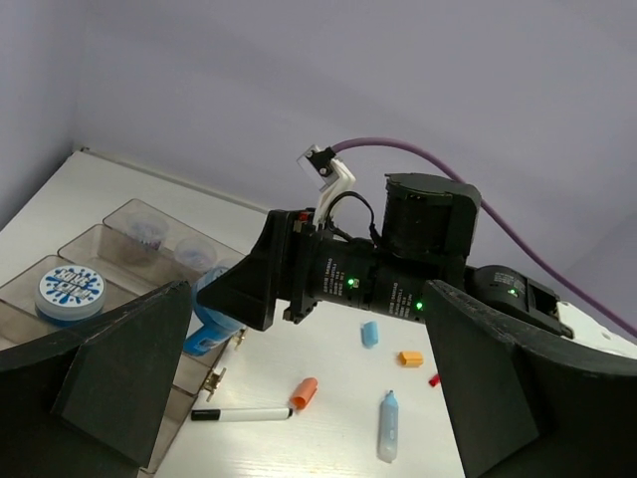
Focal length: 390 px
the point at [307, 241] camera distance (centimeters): 31.8
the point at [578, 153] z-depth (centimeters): 81.5
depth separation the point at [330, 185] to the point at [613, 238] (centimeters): 60.9
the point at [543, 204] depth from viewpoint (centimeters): 89.2
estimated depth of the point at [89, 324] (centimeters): 9.8
